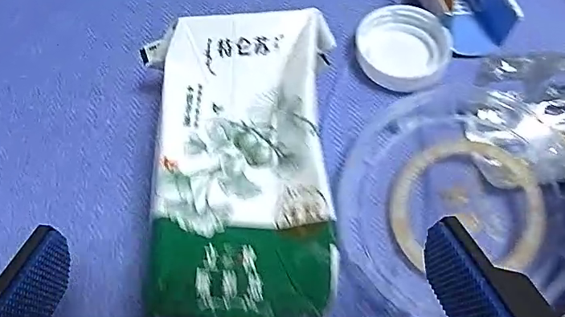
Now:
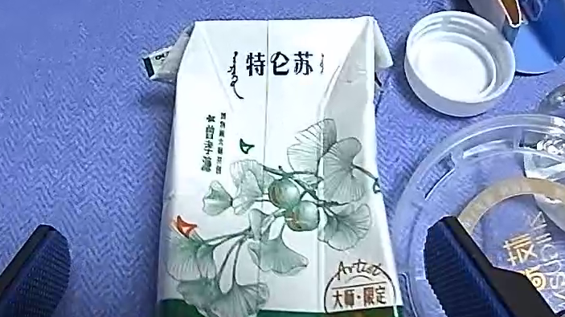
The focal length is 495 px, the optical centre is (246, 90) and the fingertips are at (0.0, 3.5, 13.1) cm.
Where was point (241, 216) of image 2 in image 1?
[212, 157]
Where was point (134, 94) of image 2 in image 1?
[133, 82]
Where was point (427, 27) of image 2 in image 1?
[377, 19]
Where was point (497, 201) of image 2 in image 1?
[437, 159]
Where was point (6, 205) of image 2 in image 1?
[28, 173]
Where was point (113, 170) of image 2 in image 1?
[116, 140]
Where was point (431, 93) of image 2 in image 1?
[379, 73]
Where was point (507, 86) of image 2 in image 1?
[445, 64]
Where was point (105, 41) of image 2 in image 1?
[108, 41]
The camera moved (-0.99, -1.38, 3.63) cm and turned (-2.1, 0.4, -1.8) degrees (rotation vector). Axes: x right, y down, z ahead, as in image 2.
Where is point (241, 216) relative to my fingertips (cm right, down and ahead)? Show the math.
Match in image 1: (212, 157)
Lens distortion: small
Without the rotation = (212, 157) rotated by (2.1, -0.4, 1.8) degrees = (207, 137)
Parallax in y = 137 - 216 = -79 px
Pixels from centre = 137 - 90 = 47 px
Depth = (focal length · move down - pixels from centre · move ahead) / parallax = (495 · (-1.38) - 47 · 3.63) / (-79) = (-683.1 - 170.61) / (-79) = -853.71 / (-79) = 10.8 cm
Right of the camera = (x - centre x) · depth / focal length = (241 - 246) · 10.8 / 495 = -0.1 cm
Down from the camera = (y - centre y) · depth / focal length = (216 - 90) · 10.8 / 495 = 2.7 cm
Offset = (right, down, depth) - fingertips = (-0.1, 2.7, 10.8) - (0.0, 3.5, 13.1) = (-0.1, -0.8, -2.3) cm
Would the fingertips close on that exact spot? maybe
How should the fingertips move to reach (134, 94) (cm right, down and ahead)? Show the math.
Match in image 1: (133, 82)
Lens distortion: small
Without the rotation = (133, 82) rotated by (2.1, -0.4, 1.8) degrees = (130, 60)
Parallax in y = 60 - 94 = -34 px
Pixels from centre = 60 - 90 = -30 px
Depth = (focal length · move down - pixels from centre · move ahead) / parallax = (495 · (-1.38) - (-30) · 3.63) / (-34) = (-683.1 - (-108.9)) / (-34) = -574.2 / (-34) = 16.9 cm
Right of the camera = (x - centre x) · depth / focal length = (134 - 246) · 16.9 / 495 = -3.8 cm
Down from the camera = (y - centre y) · depth / focal length = (94 - 90) · 16.9 / 495 = 0.1 cm
Offset = (right, down, depth) - fingertips = (-3.8, 0.1, 16.9) - (0.0, 3.5, 13.1) = (-3.8, -3.4, 3.8) cm
Would the fingertips close on that exact spot? no
